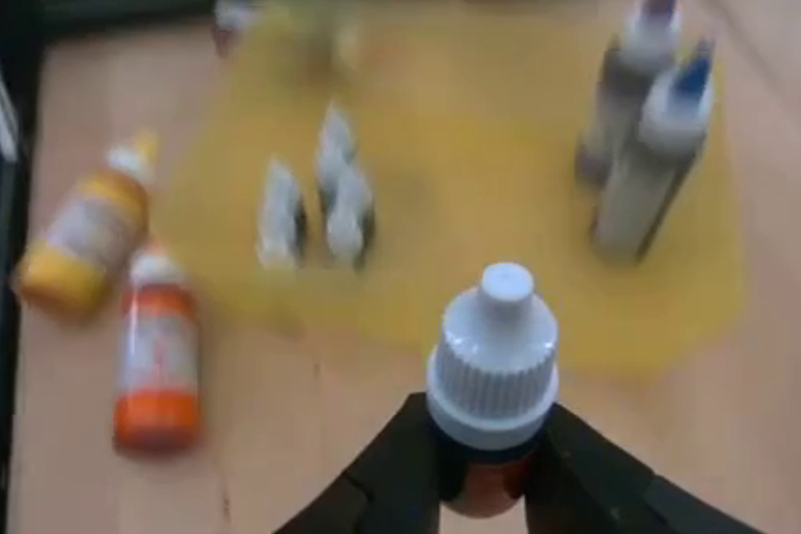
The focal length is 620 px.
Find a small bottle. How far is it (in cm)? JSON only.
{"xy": [160, 419], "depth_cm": 25.0}
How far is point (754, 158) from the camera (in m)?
0.378
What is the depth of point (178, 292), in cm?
29.2
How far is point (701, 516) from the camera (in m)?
0.065
